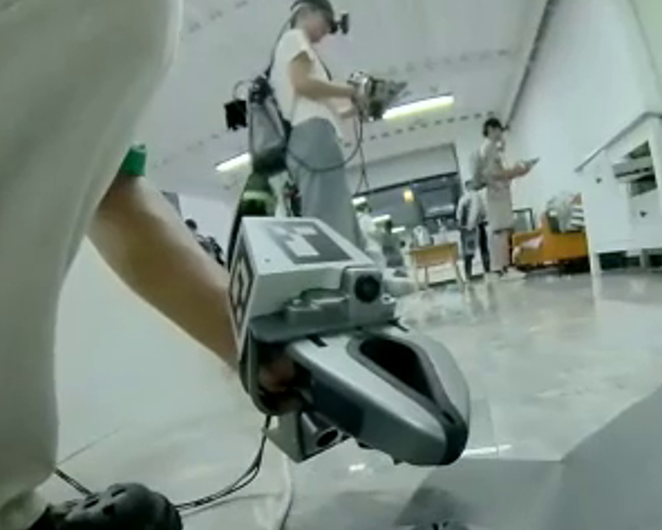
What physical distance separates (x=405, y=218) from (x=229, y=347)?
539.6 cm

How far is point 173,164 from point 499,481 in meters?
5.996

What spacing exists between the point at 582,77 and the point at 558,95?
662 mm

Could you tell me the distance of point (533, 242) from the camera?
2.700 m

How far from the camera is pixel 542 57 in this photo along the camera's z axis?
3224mm

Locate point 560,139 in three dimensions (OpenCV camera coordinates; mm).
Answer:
(2337, -1522, 3168)

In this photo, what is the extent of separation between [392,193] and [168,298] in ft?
18.142

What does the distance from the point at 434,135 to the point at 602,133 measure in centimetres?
333.6

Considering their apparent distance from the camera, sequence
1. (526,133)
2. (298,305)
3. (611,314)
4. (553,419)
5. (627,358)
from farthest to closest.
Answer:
(526,133) > (611,314) > (627,358) > (553,419) > (298,305)

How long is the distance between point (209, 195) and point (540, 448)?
6617 millimetres

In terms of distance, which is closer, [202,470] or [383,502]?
[383,502]

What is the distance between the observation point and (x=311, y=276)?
22.2cm

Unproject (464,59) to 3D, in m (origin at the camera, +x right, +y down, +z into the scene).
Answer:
(1.468, -2.686, 3.968)

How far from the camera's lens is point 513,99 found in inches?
176.52

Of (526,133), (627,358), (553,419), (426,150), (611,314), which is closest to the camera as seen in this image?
(553,419)

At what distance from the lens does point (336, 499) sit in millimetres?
244

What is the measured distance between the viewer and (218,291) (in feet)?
0.948

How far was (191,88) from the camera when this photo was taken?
12.815 feet

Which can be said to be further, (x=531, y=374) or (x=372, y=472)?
(x=531, y=374)

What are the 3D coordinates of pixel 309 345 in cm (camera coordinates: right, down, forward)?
(-1.3, 4.4, 19.2)

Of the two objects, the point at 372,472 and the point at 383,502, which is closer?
the point at 383,502

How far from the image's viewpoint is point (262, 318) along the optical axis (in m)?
0.212

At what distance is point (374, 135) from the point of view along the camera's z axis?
564.2cm
